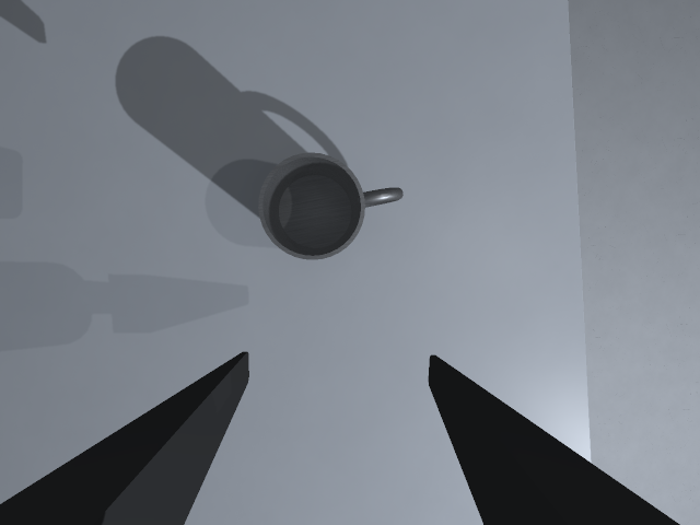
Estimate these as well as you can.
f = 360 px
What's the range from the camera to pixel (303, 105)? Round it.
The depth is 13 inches.
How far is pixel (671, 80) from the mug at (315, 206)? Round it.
Around 51 inches.
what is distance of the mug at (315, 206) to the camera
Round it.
Estimated at 13 inches.
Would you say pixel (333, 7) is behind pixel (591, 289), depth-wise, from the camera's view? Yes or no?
no
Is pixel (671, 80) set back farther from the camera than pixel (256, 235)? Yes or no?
yes
